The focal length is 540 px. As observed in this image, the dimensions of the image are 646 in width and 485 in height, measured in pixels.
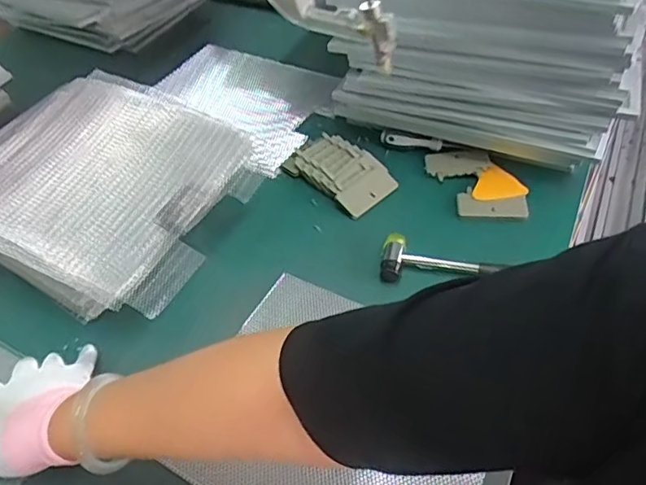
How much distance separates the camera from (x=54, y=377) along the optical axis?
50.4 cm

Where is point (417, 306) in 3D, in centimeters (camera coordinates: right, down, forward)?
(5.7, 3.8, 32.4)

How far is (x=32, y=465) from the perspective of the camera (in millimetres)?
440

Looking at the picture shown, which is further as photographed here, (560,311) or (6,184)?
(6,184)

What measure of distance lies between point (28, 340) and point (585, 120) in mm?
697

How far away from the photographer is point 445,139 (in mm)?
761

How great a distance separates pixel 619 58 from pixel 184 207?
509 mm

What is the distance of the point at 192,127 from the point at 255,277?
0.661ft

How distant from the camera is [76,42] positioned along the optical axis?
1054 millimetres

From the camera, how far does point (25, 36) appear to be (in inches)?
44.34

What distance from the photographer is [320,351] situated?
1.093 feet

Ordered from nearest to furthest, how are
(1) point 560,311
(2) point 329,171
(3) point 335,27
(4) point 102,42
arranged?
(1) point 560,311 → (3) point 335,27 → (2) point 329,171 → (4) point 102,42

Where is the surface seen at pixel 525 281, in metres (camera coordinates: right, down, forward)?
(0.107, 0.021, 0.286)

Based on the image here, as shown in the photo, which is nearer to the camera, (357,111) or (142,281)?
(142,281)

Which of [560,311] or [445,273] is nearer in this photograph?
[560,311]

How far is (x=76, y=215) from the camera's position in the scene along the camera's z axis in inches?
23.66

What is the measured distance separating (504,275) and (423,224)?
0.397 metres

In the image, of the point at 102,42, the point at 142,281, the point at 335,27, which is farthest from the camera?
the point at 102,42

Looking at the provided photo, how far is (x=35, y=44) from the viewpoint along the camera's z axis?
1.131m

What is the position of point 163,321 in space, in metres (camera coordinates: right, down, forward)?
(-0.190, 0.095, 0.646)

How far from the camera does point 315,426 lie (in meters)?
0.329

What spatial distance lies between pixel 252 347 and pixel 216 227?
0.389 m

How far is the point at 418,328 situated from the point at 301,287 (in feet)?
1.108
